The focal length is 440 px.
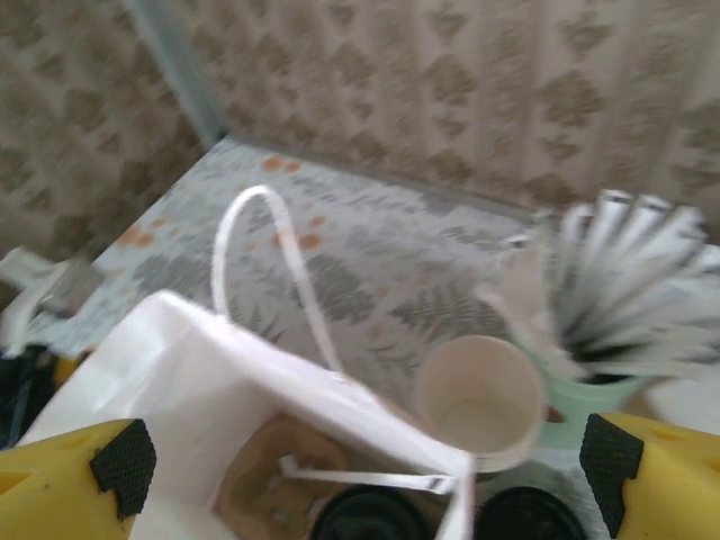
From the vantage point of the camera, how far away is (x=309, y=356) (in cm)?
52.6

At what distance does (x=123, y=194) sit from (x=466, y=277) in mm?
617

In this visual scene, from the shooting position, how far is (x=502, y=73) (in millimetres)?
490

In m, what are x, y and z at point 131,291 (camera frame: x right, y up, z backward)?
(-0.341, -0.033, -0.641)

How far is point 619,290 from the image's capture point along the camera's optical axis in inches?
12.54

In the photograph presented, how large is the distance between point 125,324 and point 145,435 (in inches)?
8.34

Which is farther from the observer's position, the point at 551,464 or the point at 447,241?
the point at 447,241

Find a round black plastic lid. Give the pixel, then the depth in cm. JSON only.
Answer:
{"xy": [366, 521], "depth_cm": 32.7}

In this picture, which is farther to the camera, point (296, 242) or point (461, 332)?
point (296, 242)

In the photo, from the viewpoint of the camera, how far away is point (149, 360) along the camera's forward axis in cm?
28.6

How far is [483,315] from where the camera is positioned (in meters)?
0.52

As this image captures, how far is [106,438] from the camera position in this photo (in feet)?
0.26

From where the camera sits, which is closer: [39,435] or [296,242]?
[39,435]

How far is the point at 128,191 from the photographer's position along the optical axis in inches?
30.83

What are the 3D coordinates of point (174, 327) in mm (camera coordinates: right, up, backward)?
(-124, -38, -287)

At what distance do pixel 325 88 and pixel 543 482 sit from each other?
57.6cm

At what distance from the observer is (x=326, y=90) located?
2.153ft

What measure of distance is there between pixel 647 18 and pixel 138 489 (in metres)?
0.49
